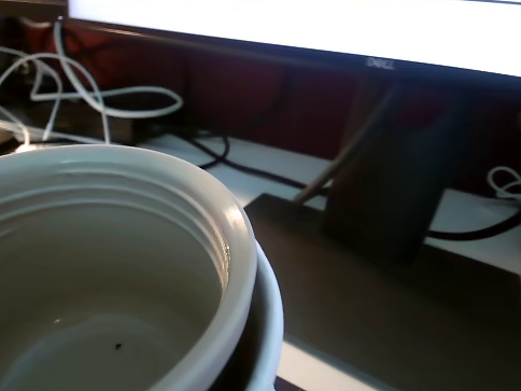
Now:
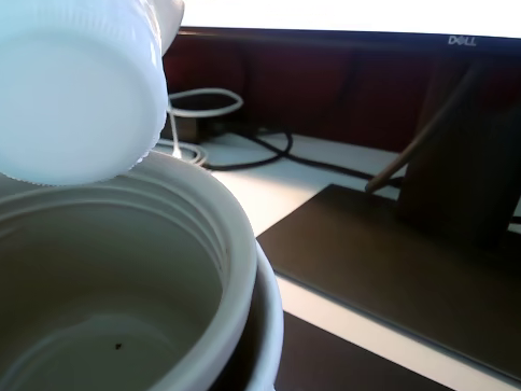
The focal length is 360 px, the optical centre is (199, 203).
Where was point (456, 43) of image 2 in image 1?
[375, 65]
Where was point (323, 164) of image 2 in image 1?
[258, 171]
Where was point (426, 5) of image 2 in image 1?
[349, 24]
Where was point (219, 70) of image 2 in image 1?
[158, 69]
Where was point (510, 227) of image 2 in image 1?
[426, 241]
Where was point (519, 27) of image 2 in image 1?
[435, 53]
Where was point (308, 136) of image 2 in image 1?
[246, 140]
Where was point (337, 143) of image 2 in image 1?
[273, 149]
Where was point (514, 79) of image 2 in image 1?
[430, 101]
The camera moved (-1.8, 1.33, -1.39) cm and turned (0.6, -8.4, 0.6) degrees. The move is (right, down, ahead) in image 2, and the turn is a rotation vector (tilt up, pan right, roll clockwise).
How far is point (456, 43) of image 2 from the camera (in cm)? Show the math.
Match in image 1: (375, 65)
Lens distortion: too large to triangulate
Depth by eye ≈ 19.7 cm
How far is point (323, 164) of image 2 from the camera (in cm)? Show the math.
Match in image 1: (258, 171)
Lens distortion: small
Corrected for the turn = (258, 171) rotated by (-0.6, 8.4, -0.6) degrees = (314, 173)
Shift in x = 314 - 323 = -9 px, too small to triangulate
Depth by eye ≈ 48.5 cm
